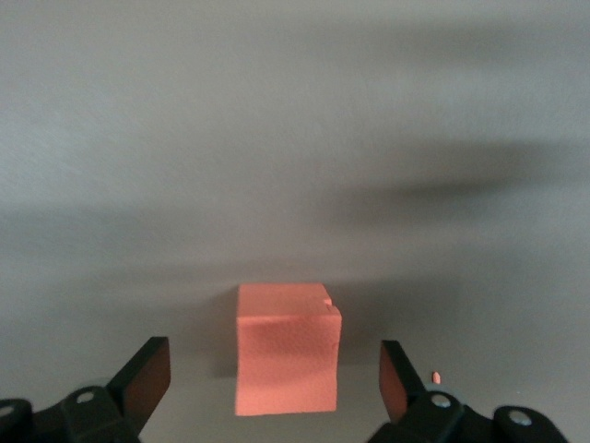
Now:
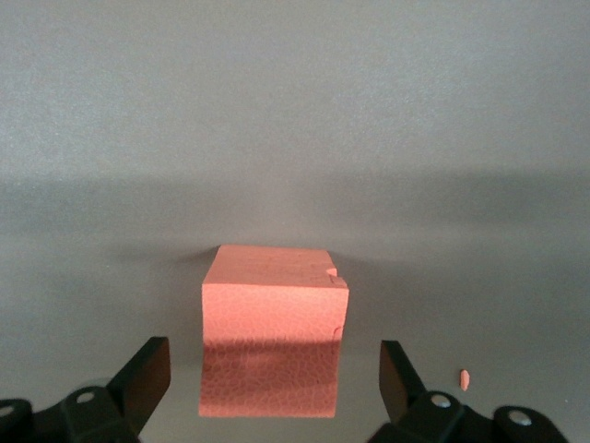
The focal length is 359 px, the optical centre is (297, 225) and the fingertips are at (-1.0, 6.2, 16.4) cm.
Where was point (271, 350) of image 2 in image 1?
[287, 363]
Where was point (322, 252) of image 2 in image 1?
[319, 285]
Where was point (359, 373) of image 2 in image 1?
[352, 379]
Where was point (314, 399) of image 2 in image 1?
[320, 398]
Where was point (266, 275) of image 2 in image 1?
[280, 307]
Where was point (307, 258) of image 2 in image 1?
[308, 291]
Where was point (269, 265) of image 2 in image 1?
[280, 299]
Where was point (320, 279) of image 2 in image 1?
[320, 308]
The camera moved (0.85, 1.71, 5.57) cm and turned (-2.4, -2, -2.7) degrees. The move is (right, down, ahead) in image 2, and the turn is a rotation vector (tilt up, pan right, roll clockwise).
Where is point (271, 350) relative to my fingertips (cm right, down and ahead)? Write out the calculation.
Same point in image 1: (287, 363)
Lens distortion: small
Corrected for the turn = (287, 363) rotated by (2.4, 2, 2.7) degrees = (294, 346)
Parallax in x = 294 - 271 = 23 px
Pixels from centre = 294 - 297 = -3 px
Depth = (focal length * move right - pixels from centre * move ahead) / parallax = (359 * 0.85 - (-3) * 5.57) / 23 = (305.15 - (-16.71)) / 23 = 321.86 / 23 = 14.0 cm
Right of the camera = (x - centre x) * depth / focal length = (271 - 297) * 14.0 / 359 = -1.0 cm
Down from the camera = (y - centre y) * depth / focal length = (350 - 225) * 14.0 / 359 = 4.9 cm
Offset = (right, down, depth) - fingertips = (-1.0, 4.9, 14.0) - (-1.0, 6.2, 16.4) = (0.0, -1.3, -2.4) cm
Between the fingers? maybe
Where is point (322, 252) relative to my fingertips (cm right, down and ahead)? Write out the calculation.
Same point in image 1: (319, 285)
Lens distortion: small
Corrected for the turn = (319, 285) rotated by (2.4, 2, 2.7) degrees = (329, 271)
Parallax in y = 271 - 252 = 19 px
Pixels from centre = 271 - 225 = 46 px
Depth = (focal length * move down - pixels from centre * move ahead) / parallax = (359 * 1.71 - 46 * 5.57) / 19 = (613.89 - 256.22) / 19 = 357.67 / 19 = 18.8 cm
Right of the camera = (x - centre x) * depth / focal length = (322 - 297) * 18.8 / 359 = 1.3 cm
Down from the camera = (y - centre y) * depth / focal length = (252 - 225) * 18.8 / 359 = 1.4 cm
Offset = (right, down, depth) - fingertips = (1.3, 1.4, 18.8) - (-1.0, 6.2, 16.4) = (2.3, -4.8, 2.4) cm
Between the fingers? no
